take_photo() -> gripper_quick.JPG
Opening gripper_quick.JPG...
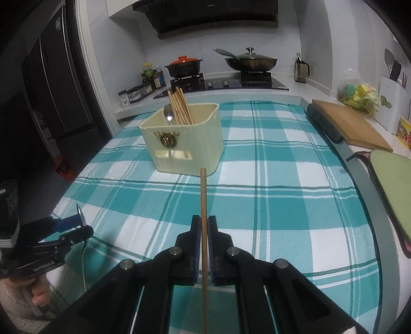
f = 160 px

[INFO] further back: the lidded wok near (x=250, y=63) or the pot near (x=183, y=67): The pot
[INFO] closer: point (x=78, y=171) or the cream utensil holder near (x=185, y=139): The cream utensil holder near (x=185, y=139)
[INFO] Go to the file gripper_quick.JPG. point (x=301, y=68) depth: 74.1 cm
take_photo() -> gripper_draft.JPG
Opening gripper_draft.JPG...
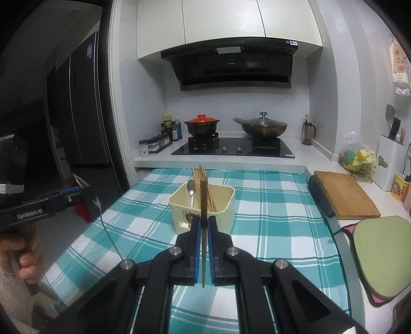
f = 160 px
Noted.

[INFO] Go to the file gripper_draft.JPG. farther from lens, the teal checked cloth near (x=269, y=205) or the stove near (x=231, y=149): The stove
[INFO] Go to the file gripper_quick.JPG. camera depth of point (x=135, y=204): 32.2 cm
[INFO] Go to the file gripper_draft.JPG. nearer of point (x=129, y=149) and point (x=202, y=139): Point (x=129, y=149)
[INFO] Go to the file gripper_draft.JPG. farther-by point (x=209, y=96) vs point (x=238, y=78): 21.5 cm
